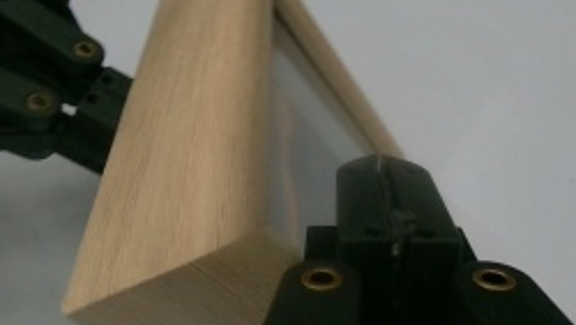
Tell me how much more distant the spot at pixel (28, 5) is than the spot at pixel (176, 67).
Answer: About 1.0 inches.
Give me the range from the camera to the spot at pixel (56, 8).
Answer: About 5.8 inches.
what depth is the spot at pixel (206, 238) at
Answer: About 3.0 inches.
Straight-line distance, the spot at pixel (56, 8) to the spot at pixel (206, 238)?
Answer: About 4.0 inches.
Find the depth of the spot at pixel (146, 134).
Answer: About 4.0 inches.
